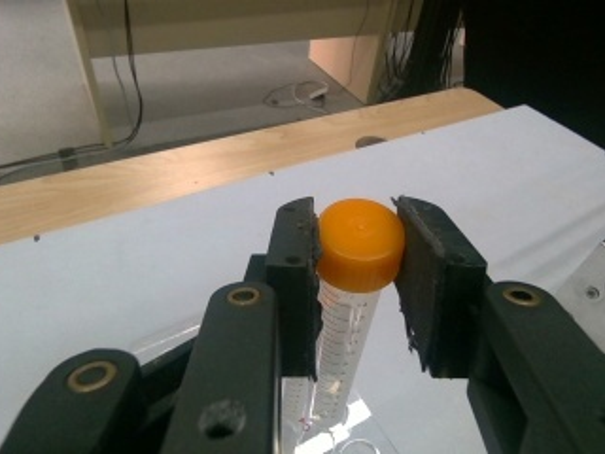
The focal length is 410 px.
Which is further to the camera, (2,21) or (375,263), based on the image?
(2,21)

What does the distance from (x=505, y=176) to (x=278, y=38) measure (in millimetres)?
1329

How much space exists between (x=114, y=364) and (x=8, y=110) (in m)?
2.037

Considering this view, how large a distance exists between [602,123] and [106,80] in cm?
186.1

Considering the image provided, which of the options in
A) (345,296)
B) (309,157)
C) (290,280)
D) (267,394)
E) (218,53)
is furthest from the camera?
(218,53)

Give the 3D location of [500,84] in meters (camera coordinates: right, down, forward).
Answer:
(0.633, -0.457, 1.290)

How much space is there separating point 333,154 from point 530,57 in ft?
3.346

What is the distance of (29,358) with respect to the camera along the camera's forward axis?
246 mm

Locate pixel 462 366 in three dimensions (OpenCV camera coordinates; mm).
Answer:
(32, 28, 81)

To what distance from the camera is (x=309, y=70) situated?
2218 mm

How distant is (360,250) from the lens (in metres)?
0.093

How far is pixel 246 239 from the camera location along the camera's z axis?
0.331 m

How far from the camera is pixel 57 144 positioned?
5.043 ft

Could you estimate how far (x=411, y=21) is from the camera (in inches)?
67.09

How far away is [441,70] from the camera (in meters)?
1.517

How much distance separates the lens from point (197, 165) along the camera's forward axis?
42.6 centimetres

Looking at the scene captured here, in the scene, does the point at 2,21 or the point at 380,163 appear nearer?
the point at 380,163
